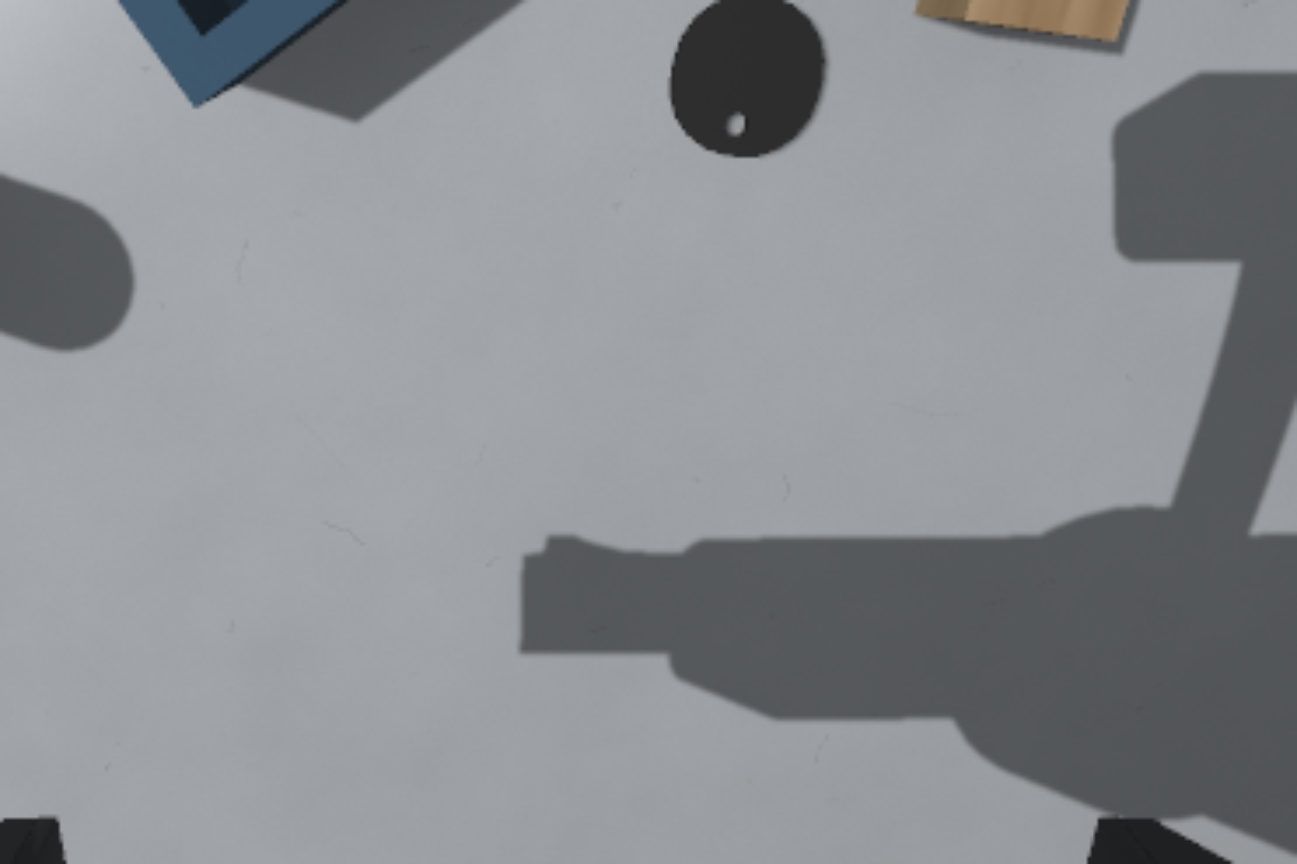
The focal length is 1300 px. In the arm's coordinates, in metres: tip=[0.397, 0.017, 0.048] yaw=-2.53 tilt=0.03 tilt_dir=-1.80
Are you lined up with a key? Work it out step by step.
Key: pixel (756, 33)
Going straight down, the gripper lands at: (514, 433)
Error right in the image ≈ 0.042 m
Error up in the image ≈ 0.073 m
Image right, in the arm's axes = (cos(yaw), sin(yaw)) = (cos(-2.53), sin(-2.53)) = (-0.819, -0.574)
Image up, in the arm's axes = (-sin(yaw), cos(yaw)) = (0.574, -0.819)
Move = error right × image right + error up × image up = 0.042 × (-0.819, -0.574) + 0.073 × (0.574, -0.819) = (0.008, -0.084) m
Goal = tip + move = (0.397, 0.017) + (0.008, -0.084) = (0.405, -0.067) m
Distance to move = √(0.008² + (-0.084)²) = 0.084 m
Lined up (within 0.02 m)? 0.084 ≥ 0.02, so no
